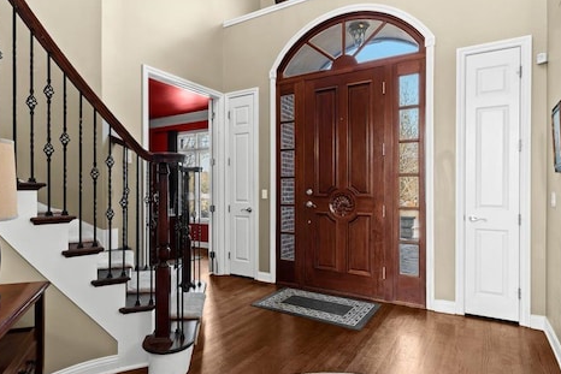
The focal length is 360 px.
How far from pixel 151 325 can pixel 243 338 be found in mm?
800

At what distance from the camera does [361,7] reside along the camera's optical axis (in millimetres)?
3933

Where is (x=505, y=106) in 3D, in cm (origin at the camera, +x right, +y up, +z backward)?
(193, 70, -333)

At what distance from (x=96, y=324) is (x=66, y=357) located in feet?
0.77

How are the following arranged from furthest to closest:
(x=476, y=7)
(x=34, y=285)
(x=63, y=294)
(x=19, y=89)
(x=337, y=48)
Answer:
(x=337, y=48)
(x=476, y=7)
(x=19, y=89)
(x=63, y=294)
(x=34, y=285)

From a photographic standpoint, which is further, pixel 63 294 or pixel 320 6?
pixel 320 6

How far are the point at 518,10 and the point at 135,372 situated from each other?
4.12m

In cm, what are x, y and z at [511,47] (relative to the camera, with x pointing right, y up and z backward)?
(196, 120, -331)

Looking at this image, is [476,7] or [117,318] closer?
[117,318]

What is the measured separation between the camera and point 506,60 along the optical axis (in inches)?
131

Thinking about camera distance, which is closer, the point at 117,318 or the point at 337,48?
the point at 117,318

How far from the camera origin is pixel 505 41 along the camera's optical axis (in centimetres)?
333

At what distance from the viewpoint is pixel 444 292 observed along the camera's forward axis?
11.6 feet

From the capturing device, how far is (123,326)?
2233 millimetres

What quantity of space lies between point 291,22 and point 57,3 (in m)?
2.48

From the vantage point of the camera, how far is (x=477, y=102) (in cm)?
343

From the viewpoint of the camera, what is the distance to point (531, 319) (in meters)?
3.23

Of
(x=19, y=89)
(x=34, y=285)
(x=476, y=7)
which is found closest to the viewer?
(x=34, y=285)

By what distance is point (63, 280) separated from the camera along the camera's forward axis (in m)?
1.95

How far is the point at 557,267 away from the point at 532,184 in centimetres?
79

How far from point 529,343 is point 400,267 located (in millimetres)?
1132

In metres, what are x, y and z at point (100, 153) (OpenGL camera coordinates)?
(-1.63, 0.30, -3.18)

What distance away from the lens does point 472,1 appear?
137 inches
